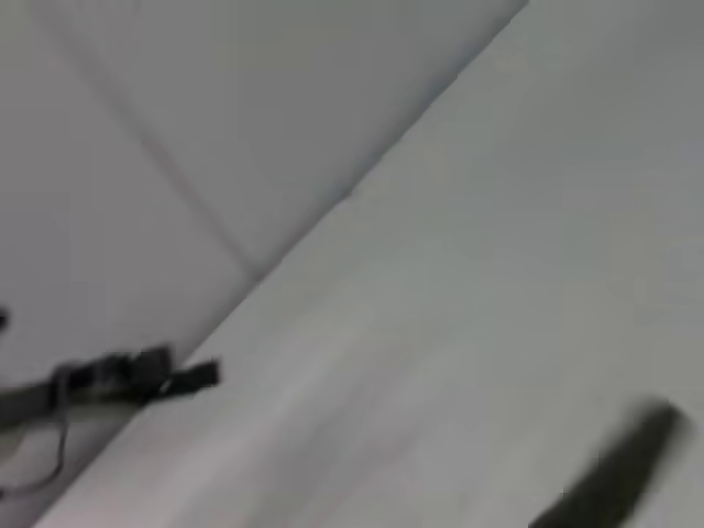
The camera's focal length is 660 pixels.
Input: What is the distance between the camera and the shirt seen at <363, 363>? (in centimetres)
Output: 58.8 centimetres
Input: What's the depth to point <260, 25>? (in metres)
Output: 0.794 metres
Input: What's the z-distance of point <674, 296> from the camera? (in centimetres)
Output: 45.4 centimetres
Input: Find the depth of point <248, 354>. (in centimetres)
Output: 70.7 centimetres
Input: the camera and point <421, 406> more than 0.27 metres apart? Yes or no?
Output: yes
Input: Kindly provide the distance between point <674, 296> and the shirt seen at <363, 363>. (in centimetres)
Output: 25.7 centimetres
